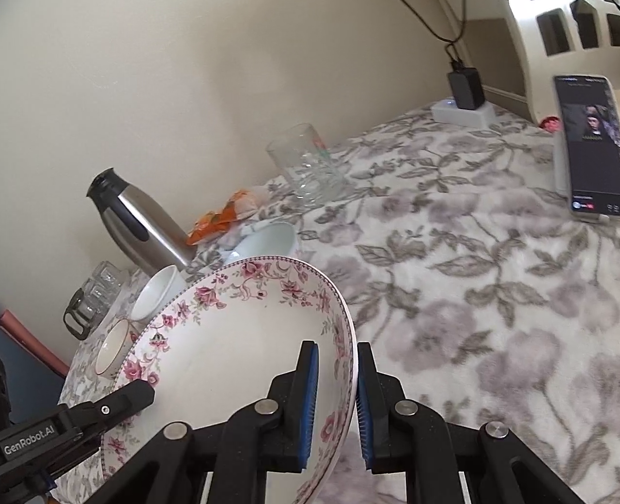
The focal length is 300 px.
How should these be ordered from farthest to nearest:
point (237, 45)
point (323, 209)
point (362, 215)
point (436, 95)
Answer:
point (436, 95), point (237, 45), point (323, 209), point (362, 215)

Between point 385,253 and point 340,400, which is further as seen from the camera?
point 385,253

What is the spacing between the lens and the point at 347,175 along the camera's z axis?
479mm

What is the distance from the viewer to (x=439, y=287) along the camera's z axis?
9.63 inches

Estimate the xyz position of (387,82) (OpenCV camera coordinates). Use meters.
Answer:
(0.163, -0.379, 0.568)

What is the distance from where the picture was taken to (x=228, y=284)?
7.87 inches

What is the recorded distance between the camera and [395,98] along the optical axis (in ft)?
1.927

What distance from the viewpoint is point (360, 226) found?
365 millimetres

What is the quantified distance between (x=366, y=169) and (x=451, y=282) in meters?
0.278

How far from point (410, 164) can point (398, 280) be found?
0.215m

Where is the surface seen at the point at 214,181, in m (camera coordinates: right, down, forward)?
(-0.238, -0.178, 0.703)

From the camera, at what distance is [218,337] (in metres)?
0.193

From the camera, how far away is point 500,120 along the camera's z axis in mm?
379

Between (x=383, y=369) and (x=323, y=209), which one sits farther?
(x=323, y=209)

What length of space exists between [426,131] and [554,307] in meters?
0.391

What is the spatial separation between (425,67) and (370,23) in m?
0.156

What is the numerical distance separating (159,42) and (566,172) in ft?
2.504

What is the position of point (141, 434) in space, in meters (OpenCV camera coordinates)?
(-0.115, 0.117, 0.147)

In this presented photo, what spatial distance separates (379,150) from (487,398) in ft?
1.440

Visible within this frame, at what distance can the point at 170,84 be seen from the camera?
54.9 cm

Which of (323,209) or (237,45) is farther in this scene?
(237,45)

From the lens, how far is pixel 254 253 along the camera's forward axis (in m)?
0.390

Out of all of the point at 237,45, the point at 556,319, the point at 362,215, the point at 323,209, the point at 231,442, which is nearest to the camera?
the point at 231,442
